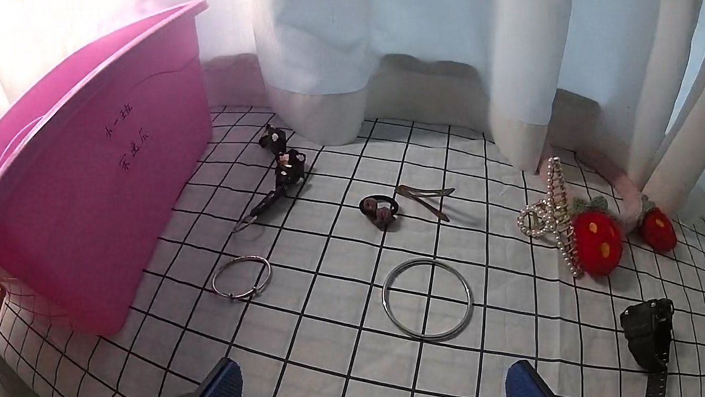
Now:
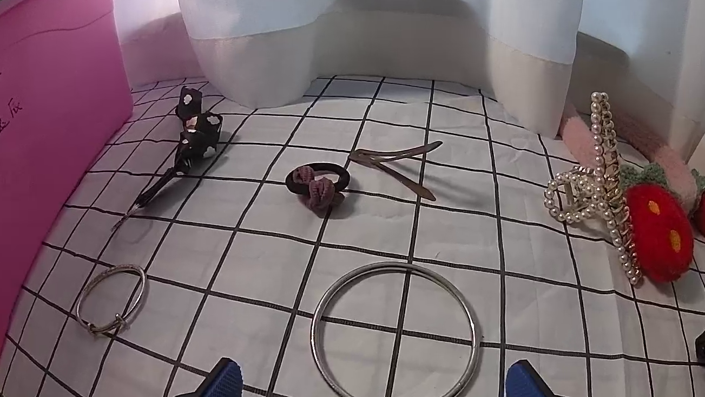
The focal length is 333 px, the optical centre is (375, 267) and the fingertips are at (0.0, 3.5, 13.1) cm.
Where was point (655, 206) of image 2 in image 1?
[594, 226]
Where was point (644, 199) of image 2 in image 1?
[586, 222]
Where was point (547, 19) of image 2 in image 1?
[532, 93]
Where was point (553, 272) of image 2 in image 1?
[519, 266]
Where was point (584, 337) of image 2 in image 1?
[534, 305]
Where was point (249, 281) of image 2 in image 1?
[342, 267]
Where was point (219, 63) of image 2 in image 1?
[296, 110]
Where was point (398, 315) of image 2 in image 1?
[428, 287]
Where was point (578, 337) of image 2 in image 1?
[531, 304]
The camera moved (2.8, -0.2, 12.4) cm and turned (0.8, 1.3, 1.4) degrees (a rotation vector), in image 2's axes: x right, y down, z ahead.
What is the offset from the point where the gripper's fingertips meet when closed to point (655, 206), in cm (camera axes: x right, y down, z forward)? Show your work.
Same point in image 1: (594, 226)
Lens distortion: too large to triangulate
Depth: about 15.3 cm
Right of the camera: about 17.9 cm
Down from the camera: about -3.9 cm
From the fingertips = (right, down, depth) - fingertips = (17.9, -3.9, 15.3) - (0.0, 3.5, 13.1) = (17.9, -7.4, 2.2) cm
Between the fingers? no
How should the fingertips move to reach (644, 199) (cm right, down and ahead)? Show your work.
Same point in image 1: (586, 222)
Lens distortion: too large to triangulate
Depth: about 15.9 cm
Right of the camera: about 17.3 cm
Down from the camera: about -4.4 cm
From the fingertips = (right, down, depth) - fingertips = (17.3, -4.4, 15.9) - (0.0, 3.5, 13.1) = (17.3, -7.9, 2.8) cm
Between the fingers? no
